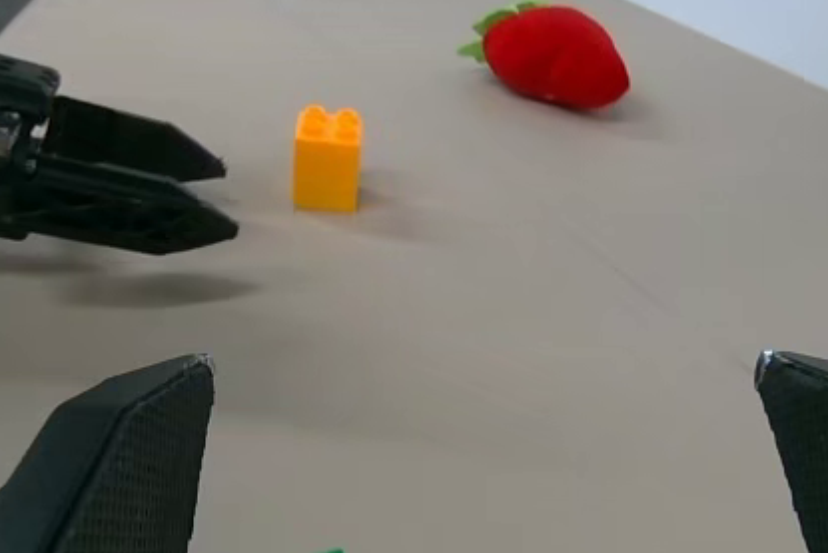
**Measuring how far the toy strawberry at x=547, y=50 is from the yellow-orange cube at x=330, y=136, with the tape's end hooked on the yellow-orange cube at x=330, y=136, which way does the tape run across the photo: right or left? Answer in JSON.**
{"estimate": "right"}

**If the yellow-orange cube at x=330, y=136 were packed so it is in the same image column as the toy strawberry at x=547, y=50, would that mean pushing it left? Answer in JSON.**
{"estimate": "no"}

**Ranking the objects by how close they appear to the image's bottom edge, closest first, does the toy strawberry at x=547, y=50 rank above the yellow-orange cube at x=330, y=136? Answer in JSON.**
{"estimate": "no"}

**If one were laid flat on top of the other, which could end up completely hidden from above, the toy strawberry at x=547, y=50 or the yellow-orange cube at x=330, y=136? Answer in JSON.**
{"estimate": "the yellow-orange cube"}

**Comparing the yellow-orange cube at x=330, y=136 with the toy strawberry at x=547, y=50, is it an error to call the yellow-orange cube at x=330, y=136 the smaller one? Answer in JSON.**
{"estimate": "no"}

